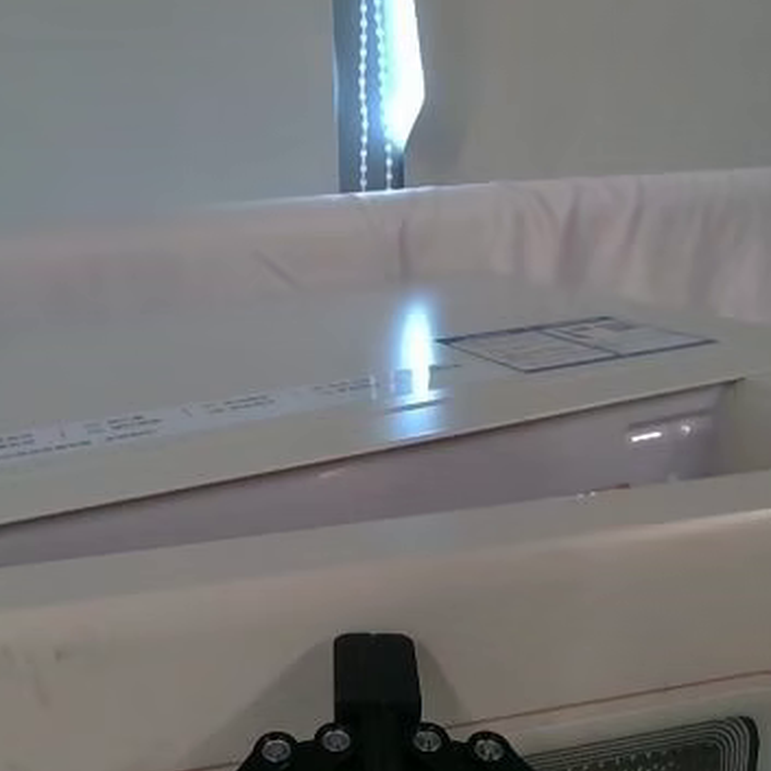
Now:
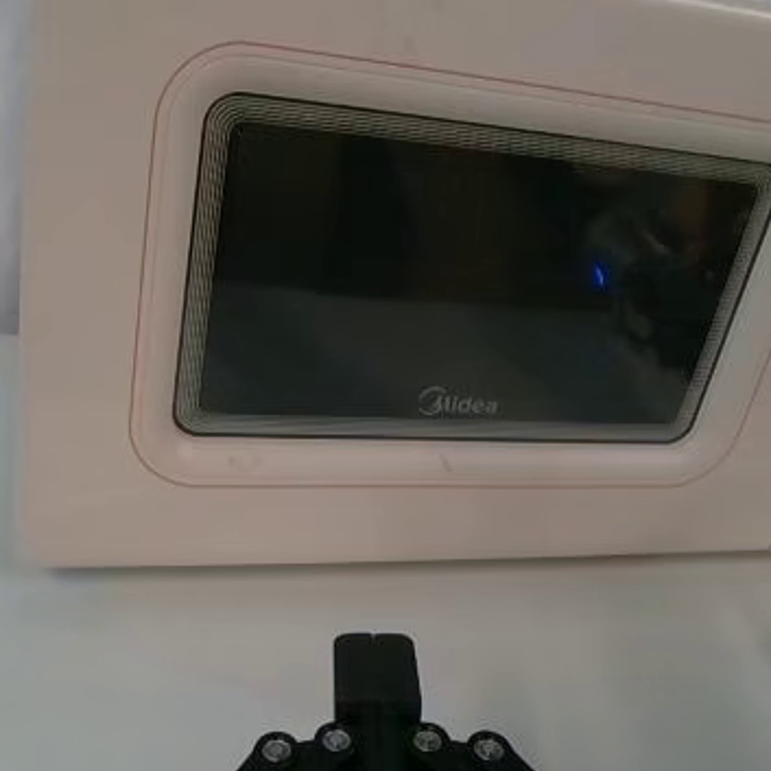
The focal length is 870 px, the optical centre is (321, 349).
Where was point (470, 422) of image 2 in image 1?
out of view
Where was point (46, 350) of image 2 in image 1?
out of view
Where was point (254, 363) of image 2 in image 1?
out of view
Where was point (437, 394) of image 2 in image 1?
out of view
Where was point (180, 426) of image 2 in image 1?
out of view
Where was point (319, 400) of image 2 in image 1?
out of view
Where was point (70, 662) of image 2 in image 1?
out of view
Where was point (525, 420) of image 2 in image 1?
out of view
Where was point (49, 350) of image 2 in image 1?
out of view
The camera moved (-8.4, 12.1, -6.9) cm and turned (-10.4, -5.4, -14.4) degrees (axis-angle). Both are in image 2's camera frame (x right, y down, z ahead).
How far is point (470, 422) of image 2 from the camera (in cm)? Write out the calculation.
Match in image 1: out of view, so can't triangulate
Estimated depth ~ 35.0 cm
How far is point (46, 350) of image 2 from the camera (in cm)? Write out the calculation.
Match in image 1: out of view, so can't triangulate
Estimated depth ~ 28.4 cm
